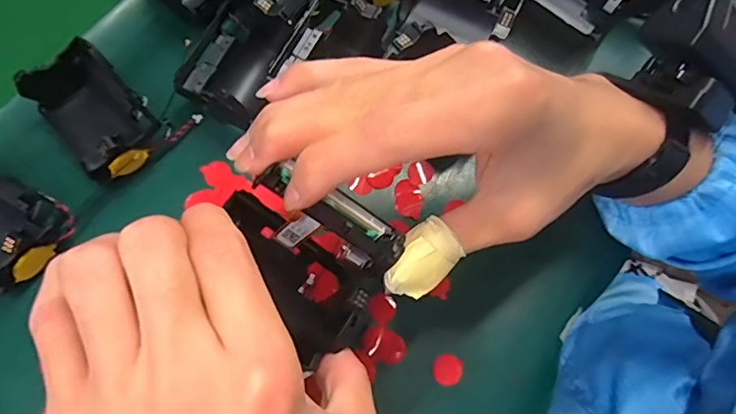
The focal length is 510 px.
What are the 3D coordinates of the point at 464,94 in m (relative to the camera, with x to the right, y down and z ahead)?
(0.032, -0.037, 0.168)

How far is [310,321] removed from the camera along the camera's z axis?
22.5 centimetres

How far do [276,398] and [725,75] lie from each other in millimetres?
231

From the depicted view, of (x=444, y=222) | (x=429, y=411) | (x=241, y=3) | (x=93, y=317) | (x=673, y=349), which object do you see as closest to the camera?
(x=93, y=317)

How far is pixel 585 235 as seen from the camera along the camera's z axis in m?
0.299

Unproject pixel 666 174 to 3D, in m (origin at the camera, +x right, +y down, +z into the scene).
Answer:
(0.145, -0.016, 0.246)

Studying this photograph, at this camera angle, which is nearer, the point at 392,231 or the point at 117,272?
the point at 117,272

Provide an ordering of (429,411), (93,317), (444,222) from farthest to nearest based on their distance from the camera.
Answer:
1. (429,411)
2. (444,222)
3. (93,317)

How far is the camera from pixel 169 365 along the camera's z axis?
13.9 centimetres

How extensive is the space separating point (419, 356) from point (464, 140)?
5.89 inches

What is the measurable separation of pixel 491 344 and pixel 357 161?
16.5 cm

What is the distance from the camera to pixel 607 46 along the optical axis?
1.246ft

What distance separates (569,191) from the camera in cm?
20.9

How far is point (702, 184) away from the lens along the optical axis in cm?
25.9

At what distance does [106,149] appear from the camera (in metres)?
0.260

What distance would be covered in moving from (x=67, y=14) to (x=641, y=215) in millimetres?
441

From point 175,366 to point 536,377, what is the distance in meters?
0.208

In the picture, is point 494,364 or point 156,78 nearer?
point 494,364

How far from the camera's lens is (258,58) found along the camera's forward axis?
0.334 meters

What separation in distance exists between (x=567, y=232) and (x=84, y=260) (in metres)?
0.251

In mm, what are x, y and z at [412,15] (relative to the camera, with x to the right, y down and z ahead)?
(30, -129, 339)

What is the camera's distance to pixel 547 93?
0.573ft

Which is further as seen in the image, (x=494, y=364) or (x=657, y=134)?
(x=494, y=364)
